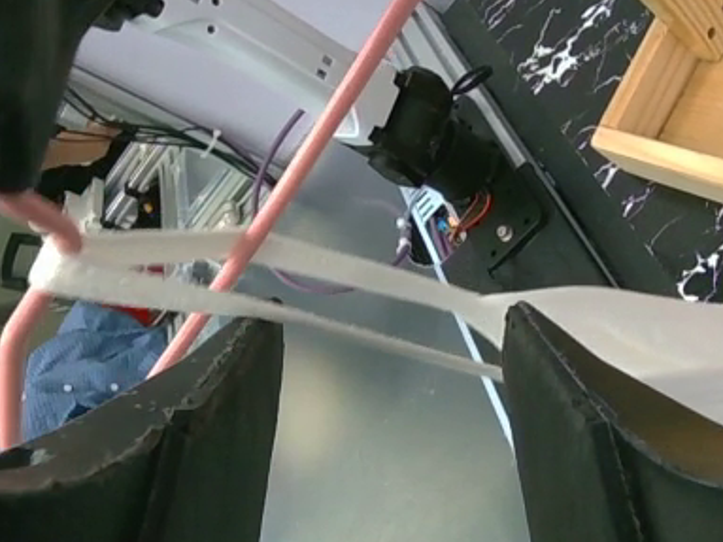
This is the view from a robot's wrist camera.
foreground pick, pixel <633, 42> vs pixel <380, 352>	pixel <633, 42>
closest between pixel <50, 476> and pixel <523, 527>	pixel <50, 476>
camera-to-pixel <469, 422> distance	597 mm
nearer to lens (pixel <240, 403> / pixel <131, 495>)	pixel <131, 495>
pixel <633, 42> to pixel <380, 352> straight line	357 mm
